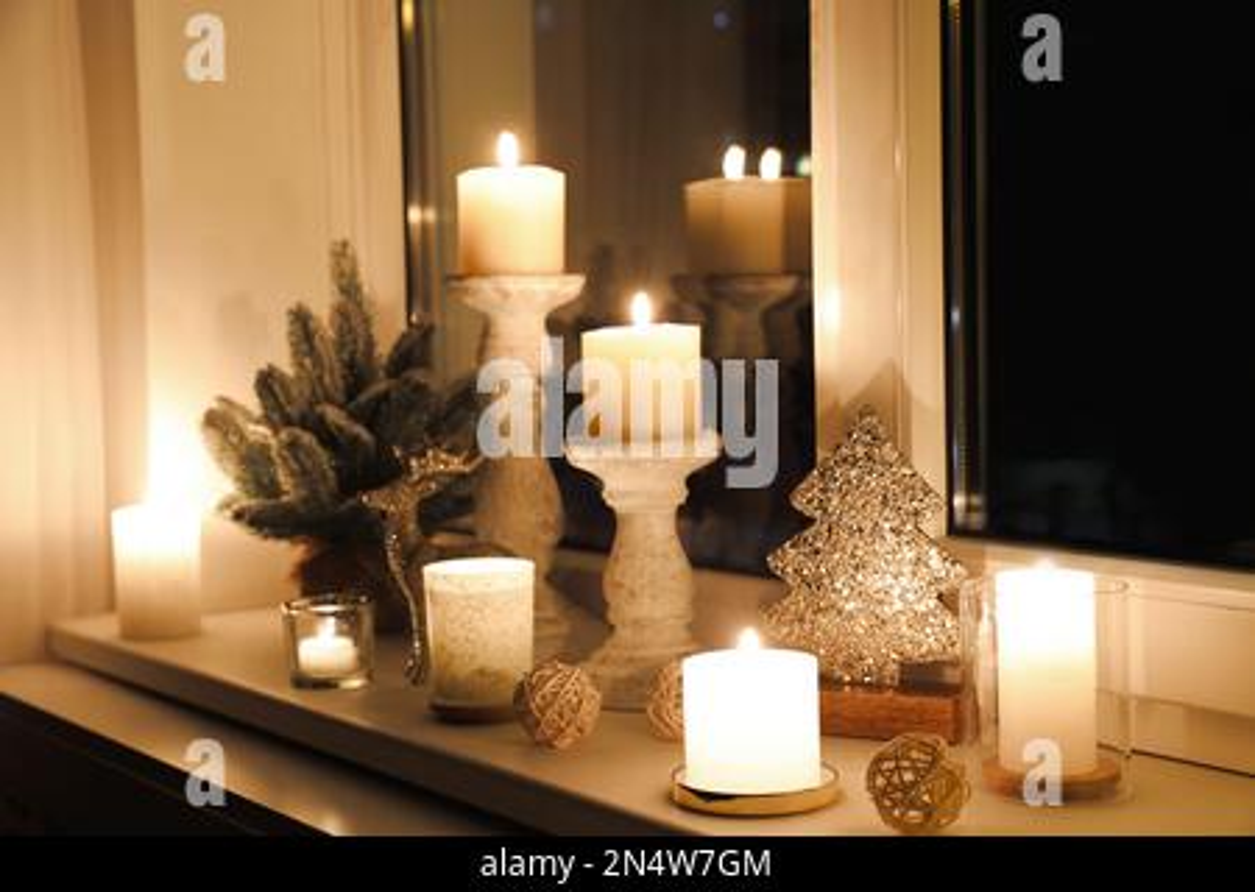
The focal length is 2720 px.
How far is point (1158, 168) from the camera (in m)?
1.60
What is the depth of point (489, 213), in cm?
183.5
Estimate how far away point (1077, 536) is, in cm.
166.5
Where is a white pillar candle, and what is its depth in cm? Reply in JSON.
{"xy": [1047, 667], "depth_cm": 151.2}
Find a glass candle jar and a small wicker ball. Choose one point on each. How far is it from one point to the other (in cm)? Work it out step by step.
Glass candle jar: pixel (1052, 684), depth ≈ 151.1 cm
Small wicker ball: pixel (916, 784), depth ≈ 143.8 cm
Offset across the image ≈ 9.6 cm
Depth offset = 151.1 - 143.8 = 7.3 cm
Straight-line distance = √(offset across the image² + depth offset²) = √(9.6² + 7.3²) = 12.1 cm
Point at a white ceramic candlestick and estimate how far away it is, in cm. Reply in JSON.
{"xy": [522, 478], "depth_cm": 191.5}
